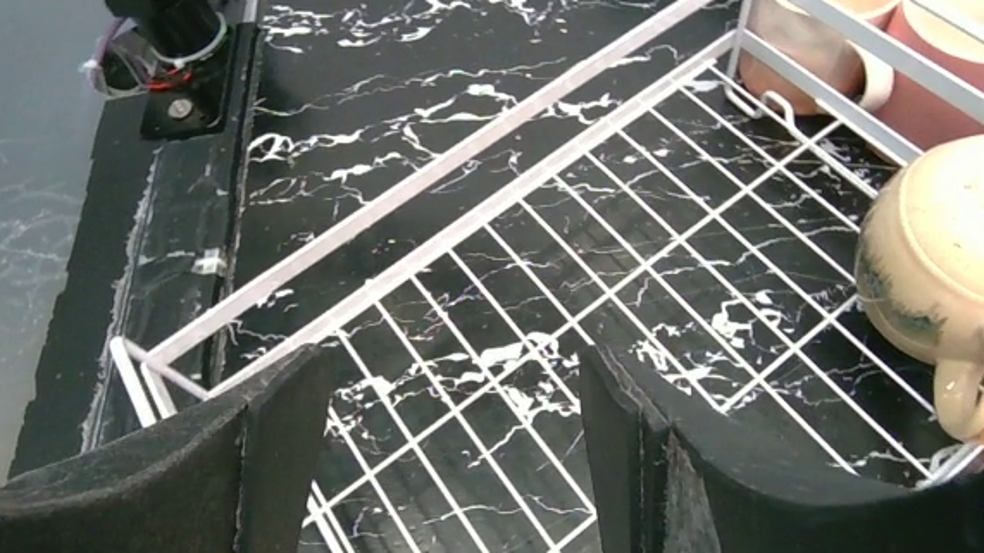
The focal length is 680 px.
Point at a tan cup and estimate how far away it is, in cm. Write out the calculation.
Pixel: (948, 260)
Opposite edges: (948, 143), (948, 433)
Span in pixels = 433 - 143 = 290 px
Physical span ≈ 12.6 cm
Distance from the camera = focal length × physical span / span in pixels = 680 × 12.6 / 290 = 29.5 cm
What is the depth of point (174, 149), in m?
0.537
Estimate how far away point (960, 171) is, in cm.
28.1
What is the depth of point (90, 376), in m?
0.443
